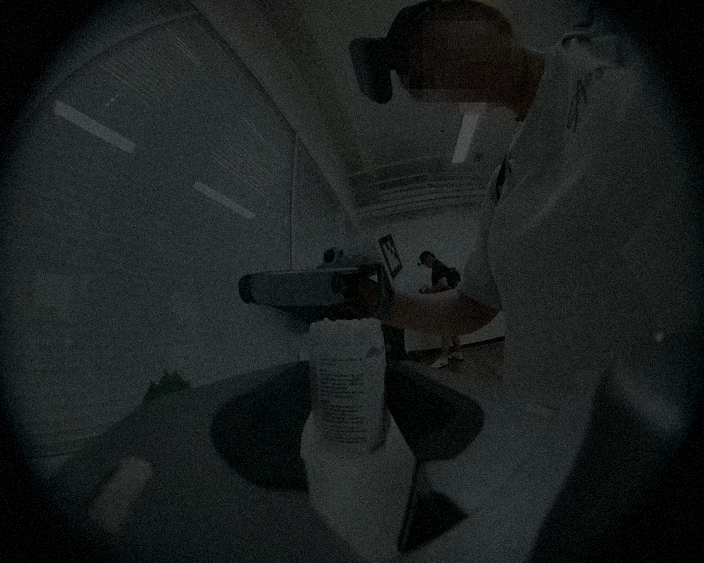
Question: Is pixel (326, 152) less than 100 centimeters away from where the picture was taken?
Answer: Nope.

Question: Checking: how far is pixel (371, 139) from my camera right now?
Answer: Around 195.8 centimeters.

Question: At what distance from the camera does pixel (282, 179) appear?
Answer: Around 80.6 centimeters.

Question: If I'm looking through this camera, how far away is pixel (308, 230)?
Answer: Around 104.9 centimeters.

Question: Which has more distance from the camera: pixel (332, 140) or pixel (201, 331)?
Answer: Pixel (332, 140).

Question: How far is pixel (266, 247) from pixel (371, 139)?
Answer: Around 239.4 centimeters.

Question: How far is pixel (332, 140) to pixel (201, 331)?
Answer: Around 269.4 centimeters.

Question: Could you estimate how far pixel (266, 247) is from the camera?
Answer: Around 67.1 centimeters.

